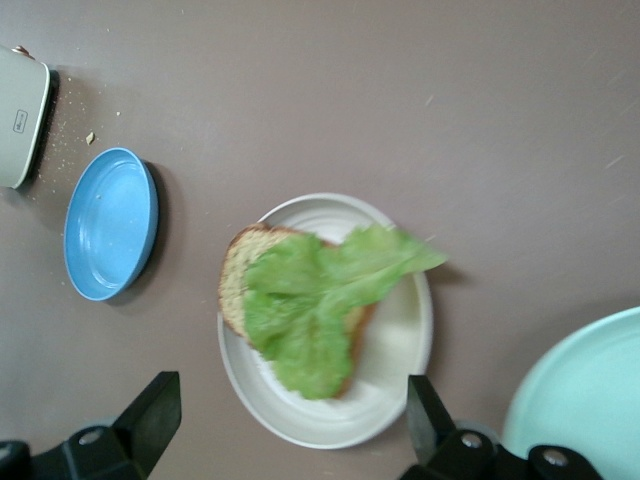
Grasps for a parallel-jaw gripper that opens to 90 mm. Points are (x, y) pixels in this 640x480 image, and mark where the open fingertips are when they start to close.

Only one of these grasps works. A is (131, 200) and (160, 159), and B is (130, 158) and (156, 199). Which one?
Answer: A

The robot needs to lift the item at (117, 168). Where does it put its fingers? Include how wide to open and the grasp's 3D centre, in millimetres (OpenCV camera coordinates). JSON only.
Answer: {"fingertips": [[128, 209], [158, 146]], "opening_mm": 89, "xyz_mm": [-226, -80, 485]}

